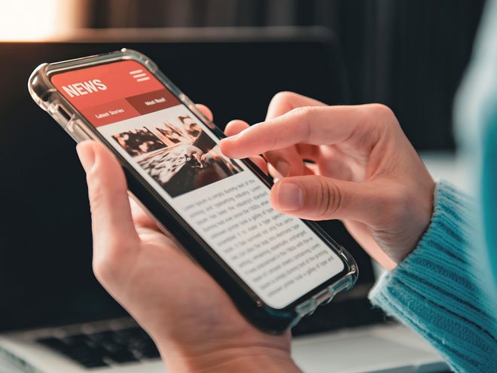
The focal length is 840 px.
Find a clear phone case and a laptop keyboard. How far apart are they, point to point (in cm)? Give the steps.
Clear phone case: pixel (168, 216), depth ≈ 35.9 cm
Laptop keyboard: pixel (145, 347), depth ≈ 44.3 cm
Difference in the image plane ≈ 7.4 cm
Depth difference = 44.3 − 35.9 = 8.4 cm
Straight-line distance = √(difference in the image plane² + depth difference²) = √(7.4² + 8.4²) = 11.2 cm
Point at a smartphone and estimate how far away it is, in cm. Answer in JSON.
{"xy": [197, 187], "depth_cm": 37.4}
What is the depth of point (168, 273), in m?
0.341
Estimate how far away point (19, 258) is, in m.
0.469
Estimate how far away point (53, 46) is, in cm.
48.8
